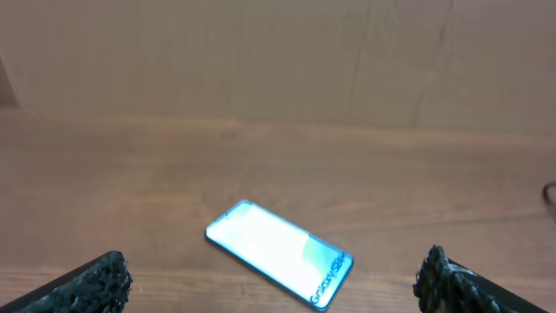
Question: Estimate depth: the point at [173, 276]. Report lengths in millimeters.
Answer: approx. 311 millimeters

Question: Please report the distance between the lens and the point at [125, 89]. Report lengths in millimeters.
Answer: approx. 605 millimeters

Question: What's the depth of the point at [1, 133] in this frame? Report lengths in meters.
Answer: approx. 0.534 meters

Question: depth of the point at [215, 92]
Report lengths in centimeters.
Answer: approx. 61.0 centimeters

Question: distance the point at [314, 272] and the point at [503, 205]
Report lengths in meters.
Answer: approx. 0.320 meters

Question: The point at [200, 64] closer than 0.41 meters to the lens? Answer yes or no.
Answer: no

